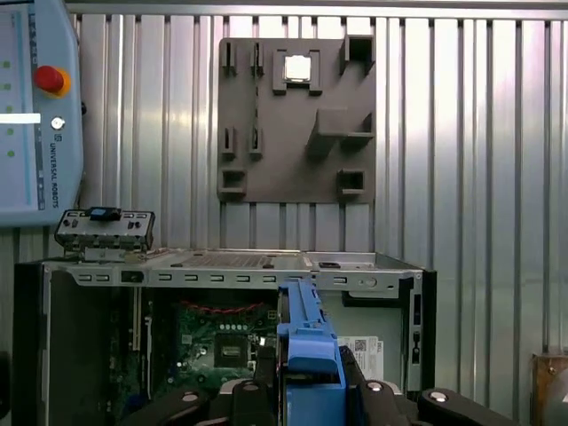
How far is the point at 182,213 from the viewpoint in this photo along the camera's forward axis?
1.529 feet

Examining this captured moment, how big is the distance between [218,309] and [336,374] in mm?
345

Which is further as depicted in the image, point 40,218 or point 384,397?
point 40,218

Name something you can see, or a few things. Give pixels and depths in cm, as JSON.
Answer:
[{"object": "disk", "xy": [305, 347], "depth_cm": 12.9}]

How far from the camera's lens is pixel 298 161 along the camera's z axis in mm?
460

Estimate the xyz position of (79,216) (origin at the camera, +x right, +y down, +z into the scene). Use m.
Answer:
(-0.201, 0.000, 0.343)

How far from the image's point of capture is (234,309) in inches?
17.71

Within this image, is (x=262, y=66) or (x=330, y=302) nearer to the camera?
(x=330, y=302)

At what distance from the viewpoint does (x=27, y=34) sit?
42.8 centimetres

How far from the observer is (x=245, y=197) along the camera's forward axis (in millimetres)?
460

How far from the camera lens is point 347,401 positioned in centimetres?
12.0

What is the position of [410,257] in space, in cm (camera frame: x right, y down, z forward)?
(16.9, 5.4, 46.8)

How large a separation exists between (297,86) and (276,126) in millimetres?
59

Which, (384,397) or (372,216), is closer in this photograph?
(384,397)

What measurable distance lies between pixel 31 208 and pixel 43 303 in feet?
0.627

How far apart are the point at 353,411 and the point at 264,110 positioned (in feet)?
1.321

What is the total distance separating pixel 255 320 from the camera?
0.450 metres

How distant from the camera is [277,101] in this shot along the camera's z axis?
0.458m
